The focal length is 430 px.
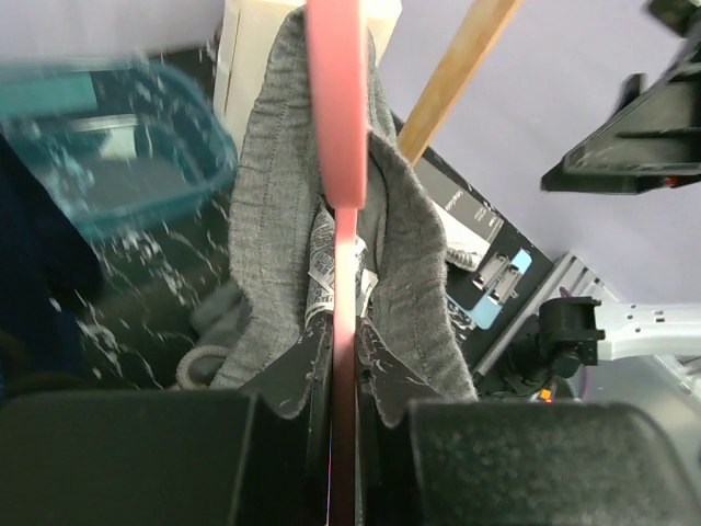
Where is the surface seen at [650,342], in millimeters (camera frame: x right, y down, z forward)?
(347, 88, 491)

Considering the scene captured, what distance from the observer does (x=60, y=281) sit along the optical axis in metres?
0.460

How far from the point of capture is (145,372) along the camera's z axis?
0.460 metres

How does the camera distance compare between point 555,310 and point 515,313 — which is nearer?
point 555,310

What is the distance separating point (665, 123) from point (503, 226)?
1.822 ft

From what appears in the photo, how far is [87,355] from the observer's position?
1.473ft

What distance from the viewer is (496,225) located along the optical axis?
0.792m

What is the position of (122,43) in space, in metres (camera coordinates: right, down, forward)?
(-0.369, -0.359, 0.678)

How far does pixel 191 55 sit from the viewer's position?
763mm

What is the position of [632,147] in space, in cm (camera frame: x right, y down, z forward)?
(18.1, -7.7, 27.3)

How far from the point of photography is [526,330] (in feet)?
2.246

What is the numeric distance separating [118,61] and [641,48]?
75.0 cm

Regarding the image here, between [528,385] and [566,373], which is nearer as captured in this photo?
[566,373]

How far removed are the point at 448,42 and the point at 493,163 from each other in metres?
0.248

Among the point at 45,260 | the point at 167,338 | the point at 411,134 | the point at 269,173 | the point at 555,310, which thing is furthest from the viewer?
the point at 555,310

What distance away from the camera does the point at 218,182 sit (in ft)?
1.725

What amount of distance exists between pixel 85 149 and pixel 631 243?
0.899 m

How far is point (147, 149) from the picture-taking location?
24.28 inches

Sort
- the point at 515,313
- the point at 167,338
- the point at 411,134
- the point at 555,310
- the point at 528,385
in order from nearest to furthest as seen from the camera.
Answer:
1. the point at 411,134
2. the point at 167,338
3. the point at 555,310
4. the point at 528,385
5. the point at 515,313

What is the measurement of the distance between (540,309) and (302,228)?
0.471 metres

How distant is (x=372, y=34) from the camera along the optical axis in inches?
19.74

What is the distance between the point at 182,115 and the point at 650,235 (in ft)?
2.611

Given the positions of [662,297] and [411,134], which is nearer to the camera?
[411,134]
